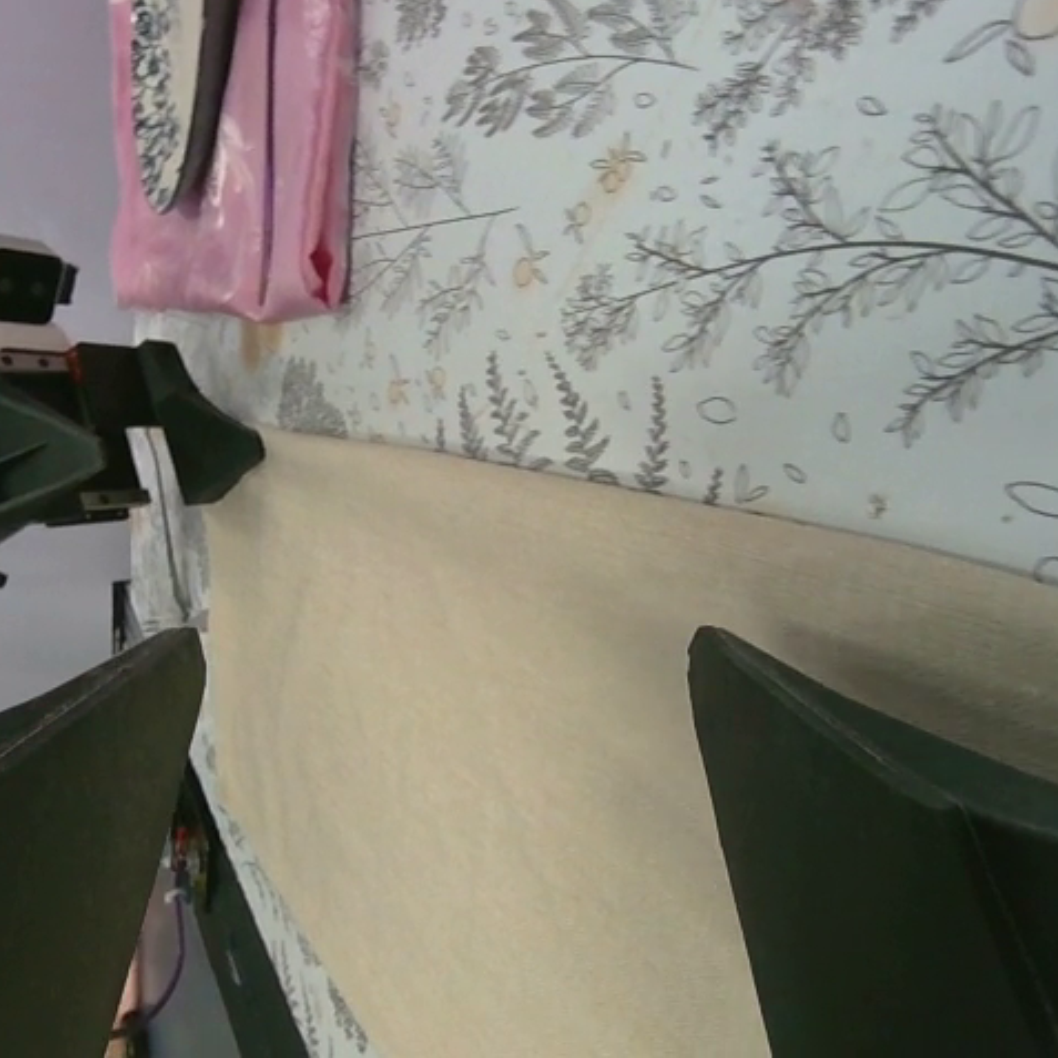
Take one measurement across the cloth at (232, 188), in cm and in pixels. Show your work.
Actual size ~ 13.2 cm
Endpoints: (232, 52), (232, 313)
Size in the image = 313 - 52 = 261 px
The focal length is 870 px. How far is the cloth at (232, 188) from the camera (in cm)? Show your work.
Distance from the camera = focal length * actual size / size in the image = 870 * 13.2 / 261 = 44.0 cm
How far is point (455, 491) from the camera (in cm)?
27.9
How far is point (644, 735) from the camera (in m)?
0.204
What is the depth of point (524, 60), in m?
0.235
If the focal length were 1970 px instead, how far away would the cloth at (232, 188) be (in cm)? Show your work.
Distance from the camera = focal length * actual size / size in the image = 1970 * 13.2 / 261 = 99.6 cm
